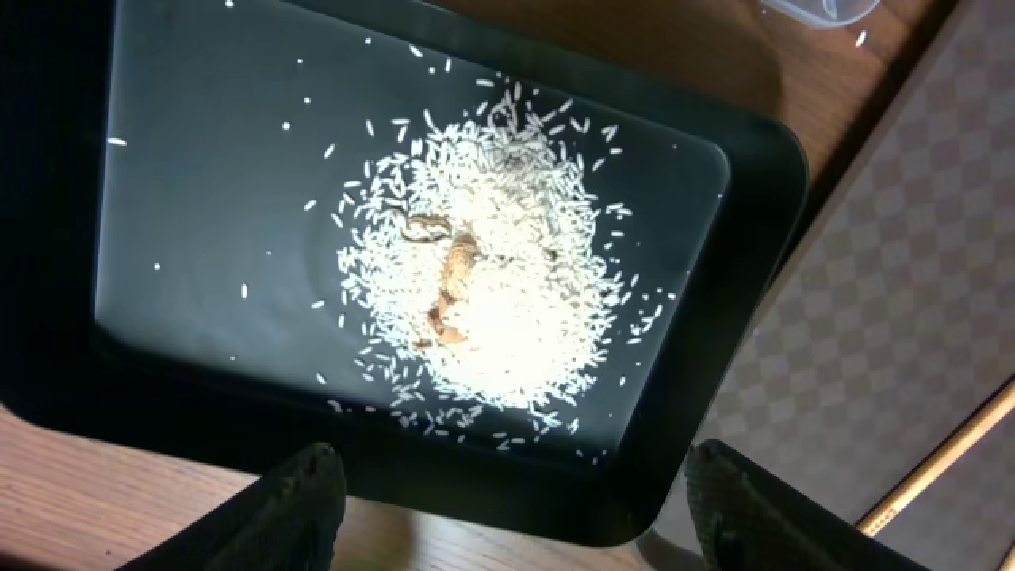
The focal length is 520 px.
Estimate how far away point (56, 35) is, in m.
0.176
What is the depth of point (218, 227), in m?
0.214
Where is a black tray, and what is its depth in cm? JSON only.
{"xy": [124, 330], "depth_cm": 22.6}
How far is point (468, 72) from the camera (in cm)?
19.9
